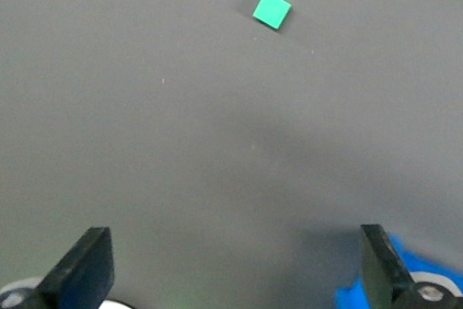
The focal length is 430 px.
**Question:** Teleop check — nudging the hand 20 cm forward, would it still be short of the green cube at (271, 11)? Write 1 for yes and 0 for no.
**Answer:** 1

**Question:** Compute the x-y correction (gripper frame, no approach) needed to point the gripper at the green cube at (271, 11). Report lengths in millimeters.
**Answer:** 20 to the right, then 133 up

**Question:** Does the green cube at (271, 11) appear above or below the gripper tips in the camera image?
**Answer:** above

